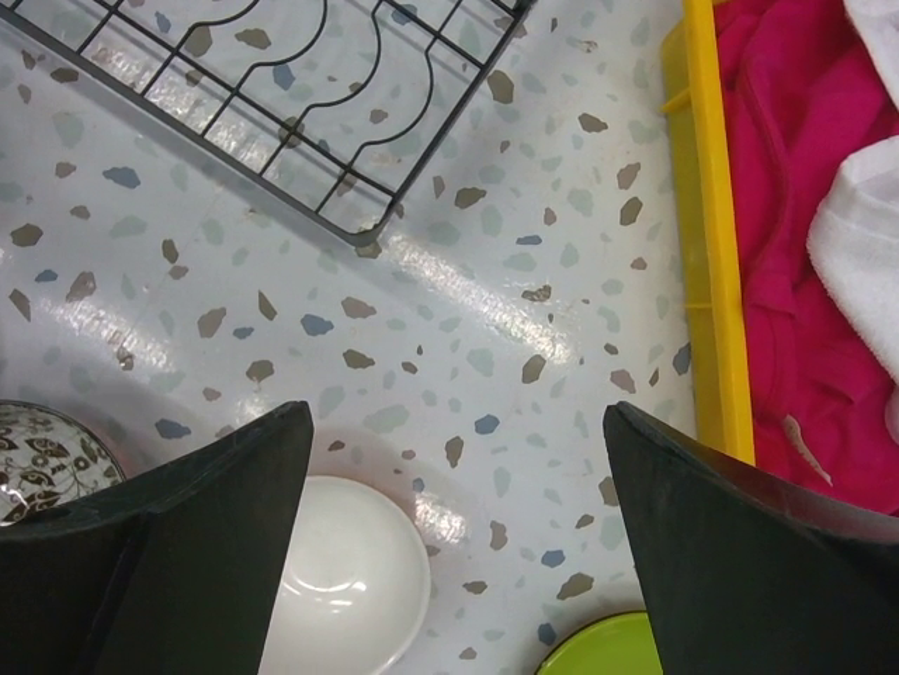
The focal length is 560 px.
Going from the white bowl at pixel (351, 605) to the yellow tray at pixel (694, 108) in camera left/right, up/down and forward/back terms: 19.7 centimetres to the right, 29.1 centimetres up and 3.9 centimetres back.
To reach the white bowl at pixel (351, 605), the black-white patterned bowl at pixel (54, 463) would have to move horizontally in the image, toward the right.
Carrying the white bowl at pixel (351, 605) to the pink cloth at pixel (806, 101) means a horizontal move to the right in the frame.
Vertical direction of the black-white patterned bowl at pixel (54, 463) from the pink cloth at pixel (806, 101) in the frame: down
